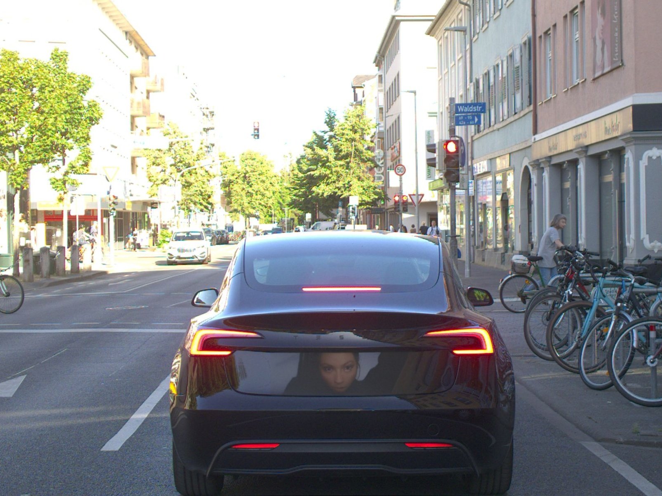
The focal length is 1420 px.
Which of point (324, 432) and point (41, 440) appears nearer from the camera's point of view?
point (324, 432)

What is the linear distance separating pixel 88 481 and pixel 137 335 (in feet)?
36.2

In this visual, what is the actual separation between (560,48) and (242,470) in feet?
110

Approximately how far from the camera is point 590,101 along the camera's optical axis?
3449cm

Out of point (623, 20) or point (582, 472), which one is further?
point (623, 20)

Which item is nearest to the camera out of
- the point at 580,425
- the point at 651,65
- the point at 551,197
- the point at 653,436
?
the point at 653,436

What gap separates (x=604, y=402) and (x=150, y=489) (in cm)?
483

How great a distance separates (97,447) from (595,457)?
331 centimetres

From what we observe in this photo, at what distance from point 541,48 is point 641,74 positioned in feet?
41.9

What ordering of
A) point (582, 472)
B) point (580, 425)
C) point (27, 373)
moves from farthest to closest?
point (27, 373) > point (580, 425) > point (582, 472)

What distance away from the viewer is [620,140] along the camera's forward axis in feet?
102

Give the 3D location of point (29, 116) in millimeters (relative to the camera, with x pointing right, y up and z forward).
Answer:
(-9631, 4187, 45374)

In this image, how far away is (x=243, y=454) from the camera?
696cm

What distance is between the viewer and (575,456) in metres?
9.11

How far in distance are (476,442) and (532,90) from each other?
37.2 metres

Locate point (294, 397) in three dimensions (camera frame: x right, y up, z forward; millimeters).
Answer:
(-178, -725, 6911)

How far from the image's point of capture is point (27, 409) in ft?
37.9

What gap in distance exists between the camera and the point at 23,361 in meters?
15.9

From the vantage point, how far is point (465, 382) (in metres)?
7.02

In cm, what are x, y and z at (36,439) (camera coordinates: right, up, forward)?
(-209, -135, 1006)

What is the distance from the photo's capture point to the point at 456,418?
6860 millimetres

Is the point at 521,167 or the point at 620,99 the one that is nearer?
the point at 620,99

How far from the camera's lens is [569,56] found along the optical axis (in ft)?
123
